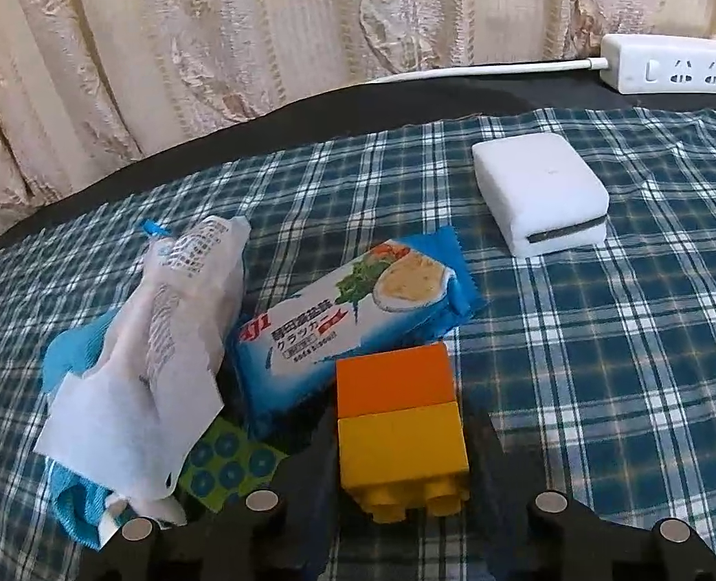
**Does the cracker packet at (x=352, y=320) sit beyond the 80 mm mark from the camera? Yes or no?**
yes

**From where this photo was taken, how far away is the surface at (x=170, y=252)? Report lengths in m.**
roughly 0.166 m

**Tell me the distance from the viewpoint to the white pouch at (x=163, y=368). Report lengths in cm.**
roughly 11.2 cm

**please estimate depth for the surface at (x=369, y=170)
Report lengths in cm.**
roughly 25.1 cm

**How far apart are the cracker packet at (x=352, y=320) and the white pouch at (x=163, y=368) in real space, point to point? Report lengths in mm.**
roughly 65 mm

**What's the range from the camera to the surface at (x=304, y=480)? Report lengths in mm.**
roughly 87 mm

